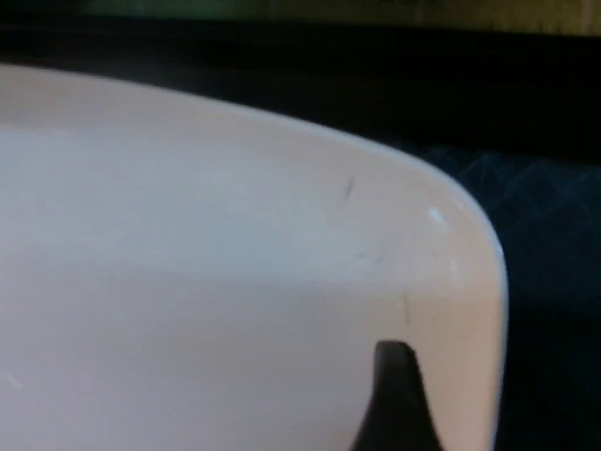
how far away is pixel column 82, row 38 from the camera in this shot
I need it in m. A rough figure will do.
0.20 m.
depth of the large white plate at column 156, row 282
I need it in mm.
Depth: 185 mm.
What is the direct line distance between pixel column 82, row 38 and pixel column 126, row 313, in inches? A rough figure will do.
Straight line: 4 in.
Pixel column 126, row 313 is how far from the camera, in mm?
That's 187 mm.
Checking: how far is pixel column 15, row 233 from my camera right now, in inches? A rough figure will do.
It's about 8 in away.
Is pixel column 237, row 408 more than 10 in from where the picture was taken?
No.
